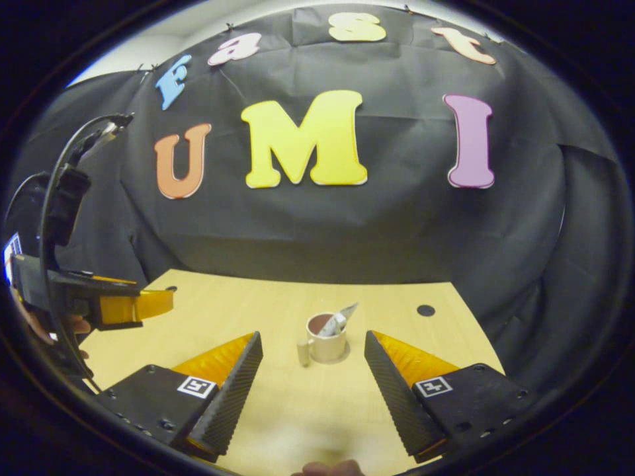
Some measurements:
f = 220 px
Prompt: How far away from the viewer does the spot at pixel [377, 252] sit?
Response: 58.5 cm

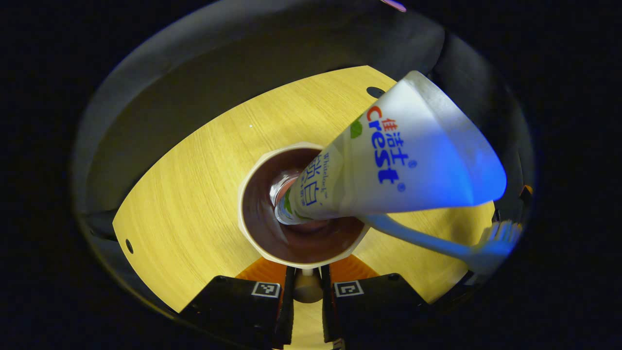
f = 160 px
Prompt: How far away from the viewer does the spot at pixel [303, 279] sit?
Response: 7.0 cm

